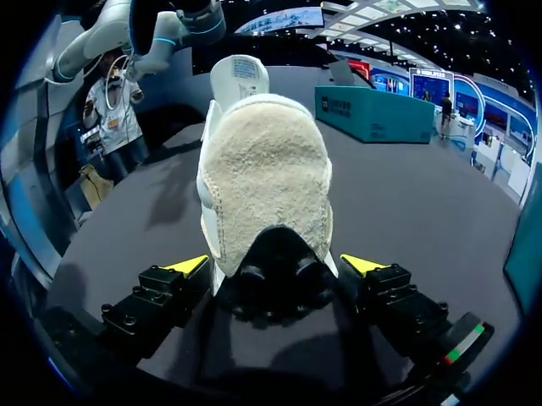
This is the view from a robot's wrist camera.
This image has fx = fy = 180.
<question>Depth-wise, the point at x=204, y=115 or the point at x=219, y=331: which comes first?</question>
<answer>point at x=219, y=331</answer>
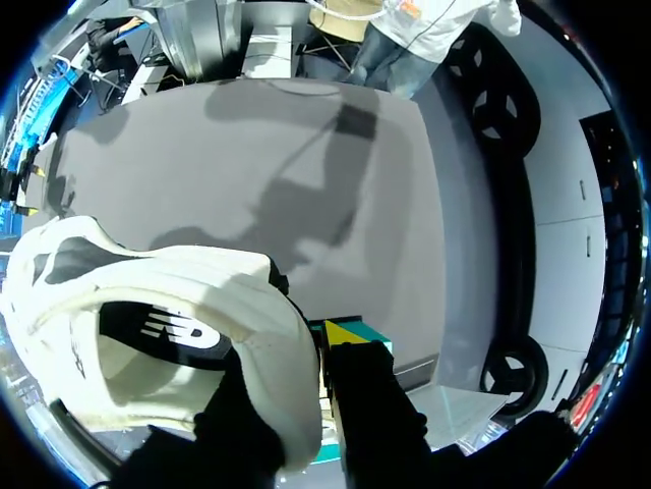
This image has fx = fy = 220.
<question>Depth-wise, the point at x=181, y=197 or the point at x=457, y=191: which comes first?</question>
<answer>point at x=181, y=197</answer>
